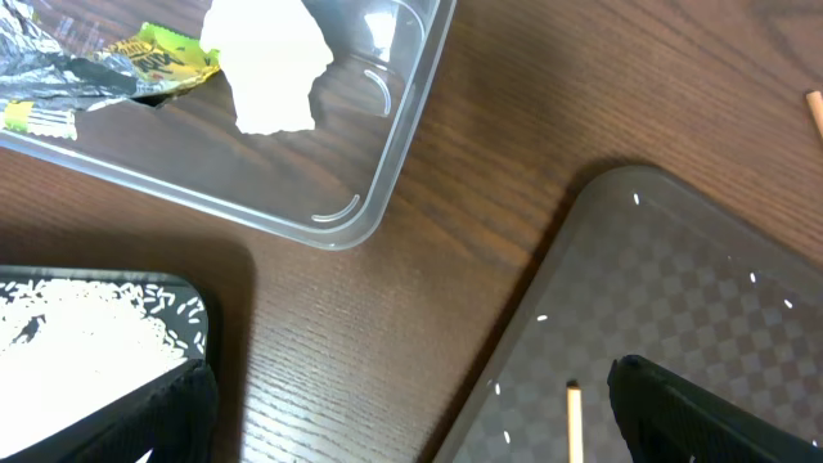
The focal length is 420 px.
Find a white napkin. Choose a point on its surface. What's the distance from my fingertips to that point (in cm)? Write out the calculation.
Where the fingertips would meet: pixel (410, 380), depth ≈ 9.5 cm
White napkin: pixel (264, 34), depth ≈ 22.0 cm
Forward = object depth - fingertip depth = 22.0 - 9.5 = 12.5 cm
Right of the fingertips ≈ -7.9 cm
Down from the fingertips ≈ -13.9 cm
Total distance = sqrt(forward^2 + right^2 + down^2) = sqrt(12.5^2 + (-7.9)^2 + (-13.9)^2) = 20.3 cm
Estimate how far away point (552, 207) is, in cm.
27.0
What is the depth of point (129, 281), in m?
0.236
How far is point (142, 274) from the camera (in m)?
0.238
